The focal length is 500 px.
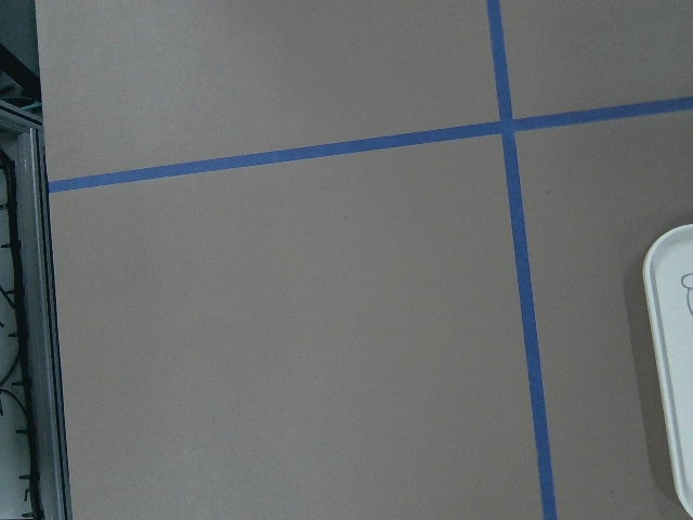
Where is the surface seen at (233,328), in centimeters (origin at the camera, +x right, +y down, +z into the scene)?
(-9.5, 5.5, 41.9)

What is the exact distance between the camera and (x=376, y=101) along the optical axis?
1.342 ft

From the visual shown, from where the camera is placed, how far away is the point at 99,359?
0.434 metres

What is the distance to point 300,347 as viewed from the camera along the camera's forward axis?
411 mm

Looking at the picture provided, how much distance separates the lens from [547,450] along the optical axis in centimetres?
38.3

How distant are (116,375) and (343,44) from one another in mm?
338

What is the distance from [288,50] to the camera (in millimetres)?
420

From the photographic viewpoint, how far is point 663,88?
1.246ft

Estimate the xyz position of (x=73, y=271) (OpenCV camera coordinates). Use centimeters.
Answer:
(-23.9, 0.7, 44.0)

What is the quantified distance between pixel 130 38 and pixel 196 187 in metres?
0.147

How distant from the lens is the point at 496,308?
0.391 meters

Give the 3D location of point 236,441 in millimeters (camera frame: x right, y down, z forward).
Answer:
(-91, 147, 416)

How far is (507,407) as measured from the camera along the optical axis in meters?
0.388

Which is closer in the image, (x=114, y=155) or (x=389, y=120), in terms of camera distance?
(x=389, y=120)

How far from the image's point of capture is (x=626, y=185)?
1.250 ft

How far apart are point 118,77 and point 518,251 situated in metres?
0.369

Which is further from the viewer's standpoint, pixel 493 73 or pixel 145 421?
pixel 145 421

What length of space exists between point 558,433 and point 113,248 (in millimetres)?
393

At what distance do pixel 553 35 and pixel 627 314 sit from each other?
0.223 metres

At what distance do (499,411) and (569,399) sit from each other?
5.2 cm
